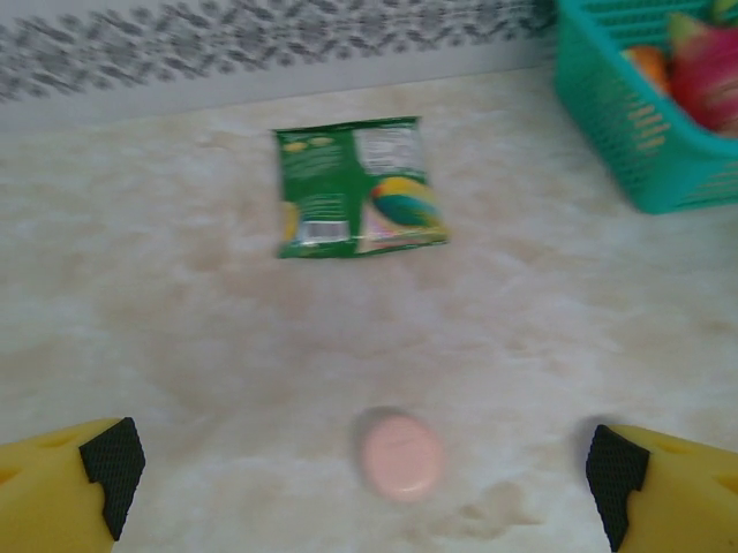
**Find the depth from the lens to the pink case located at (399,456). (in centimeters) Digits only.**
26.3

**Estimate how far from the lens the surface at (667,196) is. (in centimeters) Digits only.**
36.0

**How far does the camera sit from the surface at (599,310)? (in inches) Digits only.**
13.3

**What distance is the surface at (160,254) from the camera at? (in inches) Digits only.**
14.7

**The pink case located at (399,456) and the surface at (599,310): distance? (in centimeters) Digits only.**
19.1

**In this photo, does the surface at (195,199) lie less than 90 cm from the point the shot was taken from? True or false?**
True.

